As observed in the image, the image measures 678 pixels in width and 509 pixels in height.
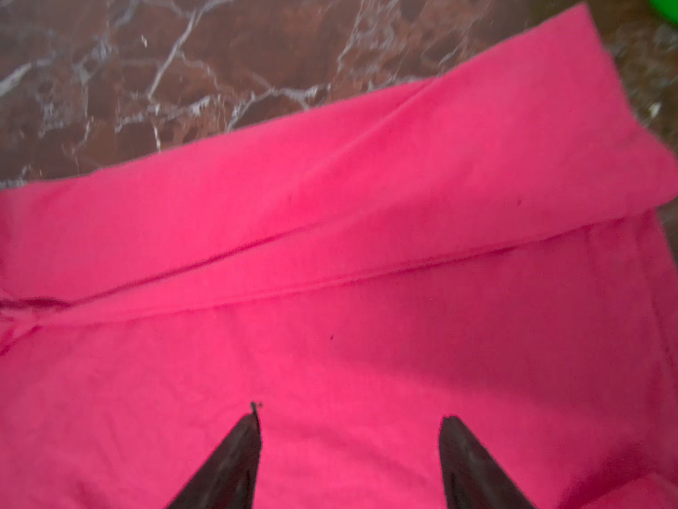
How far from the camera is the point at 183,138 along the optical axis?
0.785 ft

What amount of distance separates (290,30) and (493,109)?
16.0 centimetres

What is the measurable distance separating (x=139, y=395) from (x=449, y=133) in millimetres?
255

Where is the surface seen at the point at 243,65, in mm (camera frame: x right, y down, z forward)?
(-74, -137, 238)

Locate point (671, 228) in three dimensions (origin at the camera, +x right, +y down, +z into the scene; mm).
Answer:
(166, -12, 146)

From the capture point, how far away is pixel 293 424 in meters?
0.175

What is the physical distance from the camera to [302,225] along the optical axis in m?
0.199

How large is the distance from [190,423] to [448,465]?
169mm

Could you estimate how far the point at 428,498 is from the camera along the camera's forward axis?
0.492ft

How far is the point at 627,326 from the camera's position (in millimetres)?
143

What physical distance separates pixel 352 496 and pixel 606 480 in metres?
0.119

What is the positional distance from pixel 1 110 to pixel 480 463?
1.549ft

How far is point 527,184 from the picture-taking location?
0.166 meters

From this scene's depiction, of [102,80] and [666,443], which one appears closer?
[666,443]

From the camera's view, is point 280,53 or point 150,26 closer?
point 280,53

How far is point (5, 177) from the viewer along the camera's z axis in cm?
28.7

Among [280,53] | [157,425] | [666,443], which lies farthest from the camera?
[280,53]

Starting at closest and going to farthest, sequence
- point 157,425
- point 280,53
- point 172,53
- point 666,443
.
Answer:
1. point 666,443
2. point 157,425
3. point 280,53
4. point 172,53

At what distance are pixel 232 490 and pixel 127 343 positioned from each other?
0.616 feet

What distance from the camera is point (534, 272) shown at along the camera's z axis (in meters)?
0.157

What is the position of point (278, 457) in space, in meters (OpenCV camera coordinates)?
(-0.034, 0.109, 0.173)

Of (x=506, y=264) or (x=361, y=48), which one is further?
(x=361, y=48)

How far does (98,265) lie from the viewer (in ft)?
0.776
